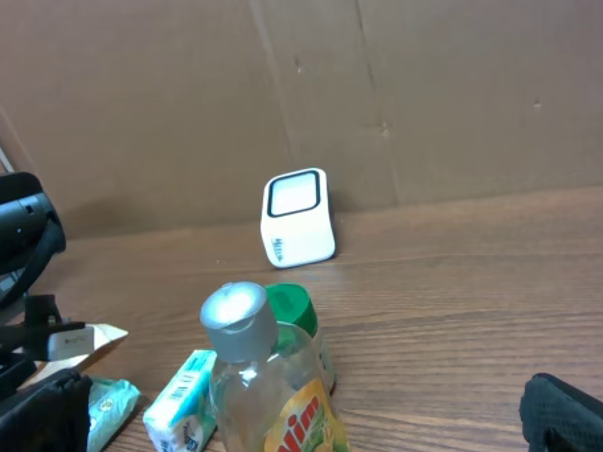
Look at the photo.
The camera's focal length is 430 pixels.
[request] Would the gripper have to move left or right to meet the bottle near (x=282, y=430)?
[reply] left
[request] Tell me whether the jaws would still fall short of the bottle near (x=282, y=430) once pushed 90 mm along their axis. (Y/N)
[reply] N.
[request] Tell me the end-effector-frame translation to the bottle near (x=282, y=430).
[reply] 17 mm to the left, 92 mm down, 70 mm forward.
